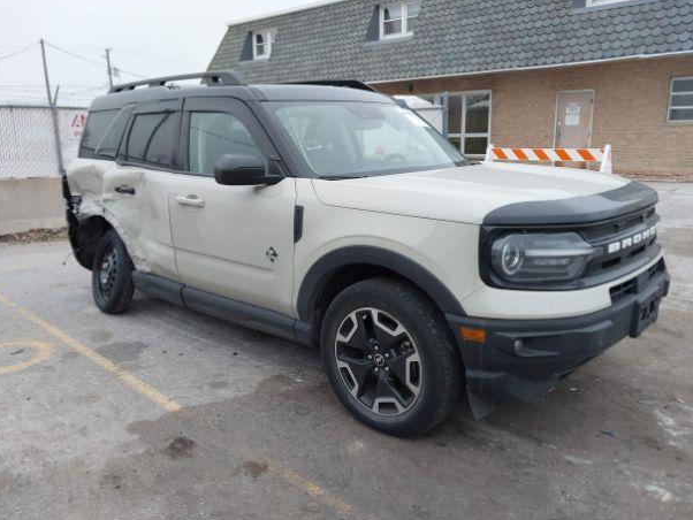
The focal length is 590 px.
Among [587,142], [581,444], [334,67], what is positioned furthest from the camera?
[334,67]

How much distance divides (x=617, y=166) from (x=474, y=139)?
14.4 feet

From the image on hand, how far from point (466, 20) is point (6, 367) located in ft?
52.5

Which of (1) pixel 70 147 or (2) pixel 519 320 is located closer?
(2) pixel 519 320

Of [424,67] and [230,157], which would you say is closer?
[230,157]

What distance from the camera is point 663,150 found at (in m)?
14.8

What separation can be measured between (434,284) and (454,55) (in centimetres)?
1562

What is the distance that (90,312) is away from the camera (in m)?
5.60

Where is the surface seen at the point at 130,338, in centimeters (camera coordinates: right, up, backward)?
(-177, -65, -484)

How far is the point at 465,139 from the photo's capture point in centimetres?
1862

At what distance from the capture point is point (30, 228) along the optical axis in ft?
31.7

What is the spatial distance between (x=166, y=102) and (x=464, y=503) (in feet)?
11.6

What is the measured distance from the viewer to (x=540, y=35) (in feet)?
50.9

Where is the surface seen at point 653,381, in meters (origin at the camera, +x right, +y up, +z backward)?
(2.04, -0.81, -3.95)

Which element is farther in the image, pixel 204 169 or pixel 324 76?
pixel 324 76

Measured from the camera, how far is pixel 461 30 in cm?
1711

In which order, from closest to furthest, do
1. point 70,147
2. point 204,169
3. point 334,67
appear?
point 204,169
point 70,147
point 334,67

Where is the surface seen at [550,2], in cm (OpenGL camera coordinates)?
(528, 665, -1541)

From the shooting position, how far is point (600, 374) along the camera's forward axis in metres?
4.05

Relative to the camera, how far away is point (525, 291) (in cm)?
269

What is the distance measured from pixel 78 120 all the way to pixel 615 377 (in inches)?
423

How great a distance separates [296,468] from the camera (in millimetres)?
2969

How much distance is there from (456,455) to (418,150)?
2092 mm
